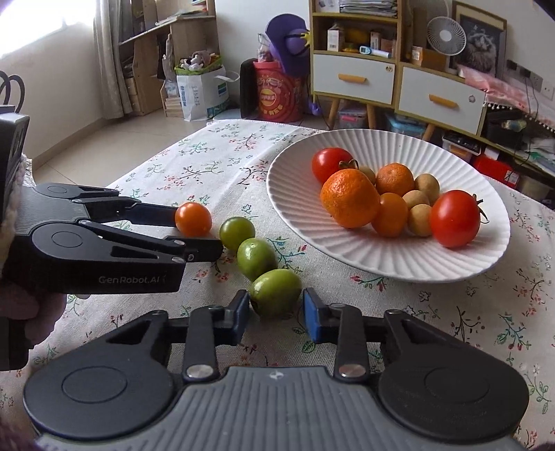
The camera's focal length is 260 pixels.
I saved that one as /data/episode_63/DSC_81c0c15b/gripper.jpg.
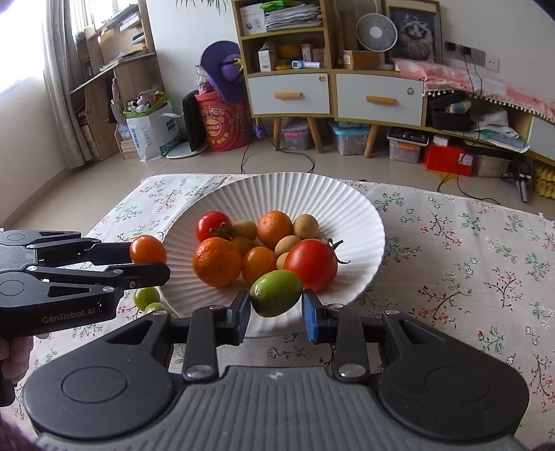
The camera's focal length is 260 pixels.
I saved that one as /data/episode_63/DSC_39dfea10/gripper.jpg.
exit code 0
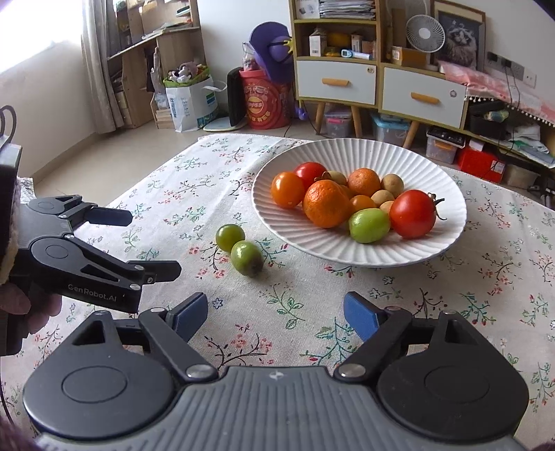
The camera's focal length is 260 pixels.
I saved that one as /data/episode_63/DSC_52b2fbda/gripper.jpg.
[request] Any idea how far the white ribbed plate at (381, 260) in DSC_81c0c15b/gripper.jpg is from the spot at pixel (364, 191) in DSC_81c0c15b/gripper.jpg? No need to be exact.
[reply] ~0.05 m
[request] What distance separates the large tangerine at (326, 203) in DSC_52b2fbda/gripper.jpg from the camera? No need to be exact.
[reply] ~0.20 m
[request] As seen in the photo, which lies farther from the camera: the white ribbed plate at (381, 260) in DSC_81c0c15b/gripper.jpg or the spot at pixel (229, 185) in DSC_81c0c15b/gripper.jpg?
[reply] the spot at pixel (229, 185) in DSC_81c0c15b/gripper.jpg
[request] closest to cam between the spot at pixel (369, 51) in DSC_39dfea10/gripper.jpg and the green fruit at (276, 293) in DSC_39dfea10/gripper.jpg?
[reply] the green fruit at (276, 293) in DSC_39dfea10/gripper.jpg
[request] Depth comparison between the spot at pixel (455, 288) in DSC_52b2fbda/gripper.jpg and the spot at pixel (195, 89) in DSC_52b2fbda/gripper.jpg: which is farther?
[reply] the spot at pixel (195, 89) in DSC_52b2fbda/gripper.jpg
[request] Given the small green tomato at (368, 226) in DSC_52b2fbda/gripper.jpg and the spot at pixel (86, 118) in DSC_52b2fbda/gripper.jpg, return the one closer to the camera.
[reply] the small green tomato at (368, 226) in DSC_52b2fbda/gripper.jpg
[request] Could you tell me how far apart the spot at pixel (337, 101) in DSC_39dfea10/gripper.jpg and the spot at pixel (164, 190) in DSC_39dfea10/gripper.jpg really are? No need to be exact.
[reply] ~0.84 m
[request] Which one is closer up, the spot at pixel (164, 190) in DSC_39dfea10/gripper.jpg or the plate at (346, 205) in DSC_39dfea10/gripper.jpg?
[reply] the plate at (346, 205) in DSC_39dfea10/gripper.jpg
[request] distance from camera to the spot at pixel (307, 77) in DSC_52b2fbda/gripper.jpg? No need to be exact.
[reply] ~1.00 m
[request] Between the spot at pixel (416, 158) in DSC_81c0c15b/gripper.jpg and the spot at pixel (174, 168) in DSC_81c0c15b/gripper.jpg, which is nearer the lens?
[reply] the spot at pixel (416, 158) in DSC_81c0c15b/gripper.jpg
